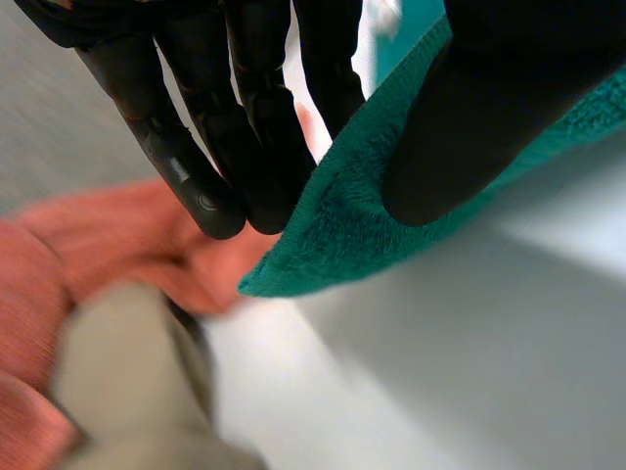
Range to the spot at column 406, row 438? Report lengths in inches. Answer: 5.8 inches
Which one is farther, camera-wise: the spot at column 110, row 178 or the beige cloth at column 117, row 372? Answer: the spot at column 110, row 178
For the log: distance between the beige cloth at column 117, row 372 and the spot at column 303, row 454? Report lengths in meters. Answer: 0.120 meters
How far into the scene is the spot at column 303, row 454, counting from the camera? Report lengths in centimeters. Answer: 16.7 centimeters
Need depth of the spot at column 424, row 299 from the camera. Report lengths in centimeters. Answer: 17.2 centimeters
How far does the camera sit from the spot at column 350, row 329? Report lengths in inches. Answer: 7.3 inches
